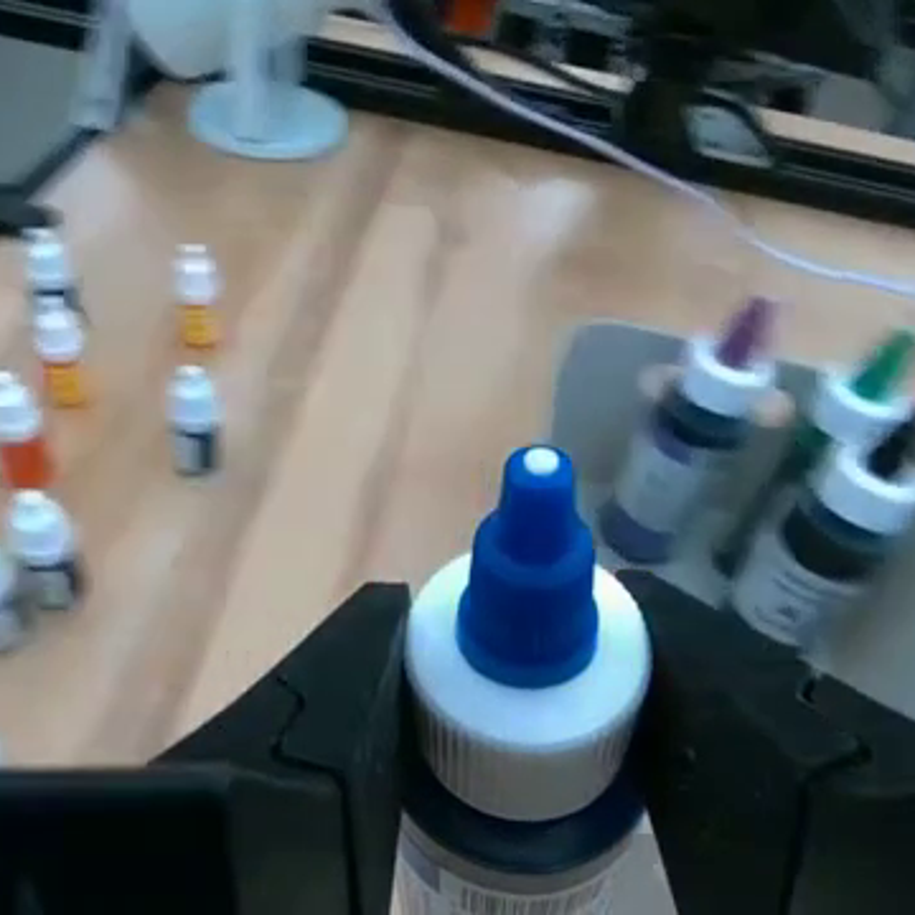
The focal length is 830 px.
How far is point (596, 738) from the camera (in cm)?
8.1
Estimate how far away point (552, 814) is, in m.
0.086
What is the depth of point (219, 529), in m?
0.319
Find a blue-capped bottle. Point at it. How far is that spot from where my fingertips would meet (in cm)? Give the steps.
Where the fingertips would meet: pixel (513, 602), depth ≈ 10.9 cm
Blue-capped bottle: pixel (527, 639), depth ≈ 8.0 cm
Ahead = object depth - fingertip depth = 8.0 - 10.9 = -2.9 cm
Right of the fingertips ≈ -0.1 cm
Down from the fingertips ≈ -0.1 cm
Total distance = √(ahead² + right² + down²) = √((-2.9)² + (-0.1)² + (-0.1)²) = 2.9 cm
